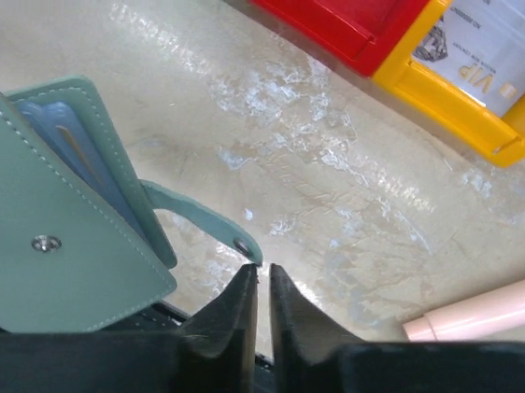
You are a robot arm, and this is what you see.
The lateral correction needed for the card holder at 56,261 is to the left.
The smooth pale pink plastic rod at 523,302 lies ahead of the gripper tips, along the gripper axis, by 5.8 cm.
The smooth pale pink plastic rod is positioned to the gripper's right.
